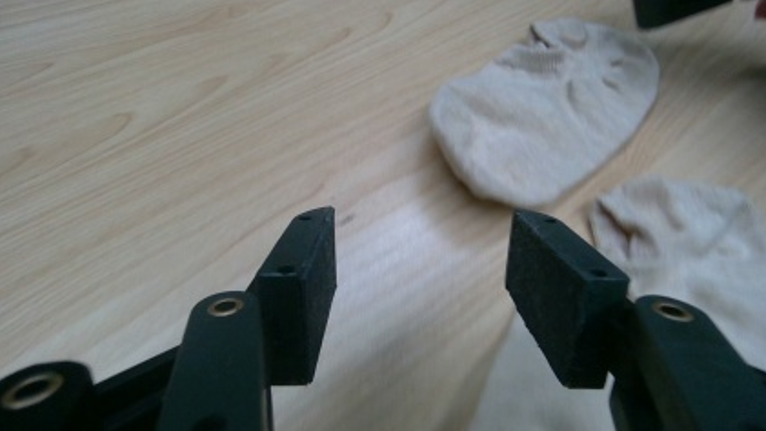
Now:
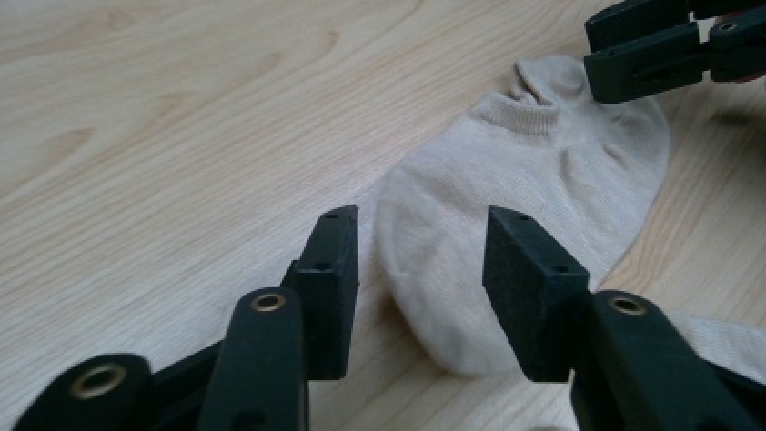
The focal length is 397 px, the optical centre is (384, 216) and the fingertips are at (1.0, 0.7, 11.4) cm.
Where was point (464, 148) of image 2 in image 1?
[492, 80]
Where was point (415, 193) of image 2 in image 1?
[455, 102]
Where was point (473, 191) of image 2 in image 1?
[499, 105]
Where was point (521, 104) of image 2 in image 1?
[534, 50]
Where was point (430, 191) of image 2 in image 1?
[466, 104]
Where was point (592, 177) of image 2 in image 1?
[591, 96]
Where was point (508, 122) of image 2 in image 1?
[525, 64]
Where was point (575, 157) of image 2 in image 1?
[579, 84]
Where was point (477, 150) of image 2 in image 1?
[502, 81]
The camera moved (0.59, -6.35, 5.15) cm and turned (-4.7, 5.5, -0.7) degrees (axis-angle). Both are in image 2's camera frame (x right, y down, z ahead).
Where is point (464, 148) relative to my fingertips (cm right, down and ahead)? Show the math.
Same point in image 1: (492, 80)
Lens distortion: small
With the camera's turn undone = (492, 80) rotated by (4.7, -5.5, 0.7) degrees = (457, 47)
Parallax in y = 47 − 148 = -101 px
Pixels from centre = 47 − 216 = -169 px
Depth = (focal length × move down − pixels from centre × move ahead) ÷ parallax = (397 × (-6.35) − (-169) × 5.15) ÷ (-101) = (-2520.95 − (-870.35)) ÷ (-101) = -1650.6 ÷ (-101) = 16.3 cm
Right of the camera = (x − centre x) × depth ÷ focal length = (464 − 384) × 16.3 ÷ 397 = 3.3 cm
Down from the camera = (y − centre y) × depth ÷ focal length = (148 − 216) × 16.3 ÷ 397 = -2.8 cm
Offset = (right, down, depth) − fingertips = (3.3, -2.8, 16.3) − (1.0, 0.7, 11.4) = (2.3, -3.5, 4.9) cm
Between the fingers? no
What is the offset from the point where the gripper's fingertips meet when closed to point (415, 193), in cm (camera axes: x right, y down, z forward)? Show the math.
Same point in image 1: (455, 102)
Lens distortion: small
With the camera's turn undone = (455, 102) rotated by (4.7, -5.5, 0.7) degrees = (419, 68)
Parallax in y = 68 − 193 = -125 px
Pixels from centre = 68 − 216 = -148 px
Depth = (focal length × move down − pixels from centre × move ahead) ÷ parallax = (397 × (-6.35) − (-148) × 5.15) ÷ (-125) = (-2520.95 − (-762.2)) ÷ (-125) = -1758.75 ÷ (-125) = 14.1 cm
Right of the camera = (x − centre x) × depth ÷ focal length = (415 − 384) × 14.1 ÷ 397 = 1.1 cm
Down from the camera = (y − centre y) × depth ÷ focal length = (193 − 216) × 14.1 ÷ 397 = -0.8 cm
Offset = (right, down, depth) − fingertips = (1.1, -0.8, 14.1) − (1.0, 0.7, 11.4) = (0.1, -1.5, 2.7) cm
Between the fingers? no
